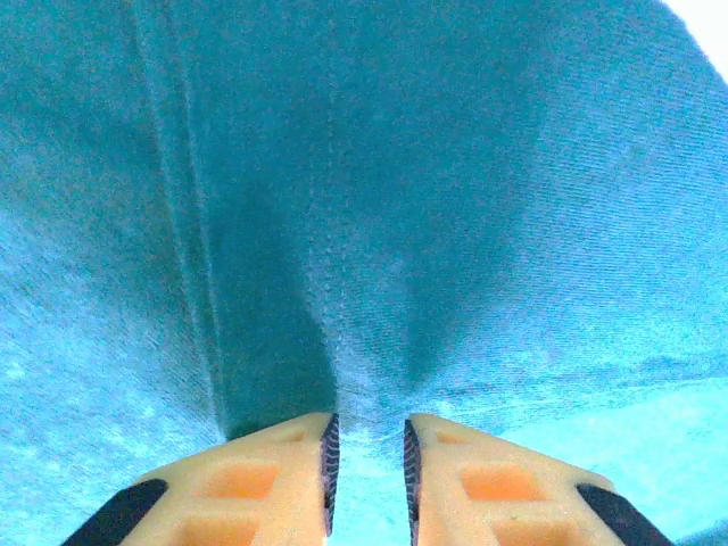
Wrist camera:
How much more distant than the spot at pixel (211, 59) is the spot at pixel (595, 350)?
5.2 centimeters

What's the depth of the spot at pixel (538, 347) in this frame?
10.9 centimeters

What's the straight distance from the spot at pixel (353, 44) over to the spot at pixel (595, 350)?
9.5 centimeters

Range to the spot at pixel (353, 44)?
6.7 centimeters

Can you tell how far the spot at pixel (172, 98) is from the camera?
6.3 centimeters

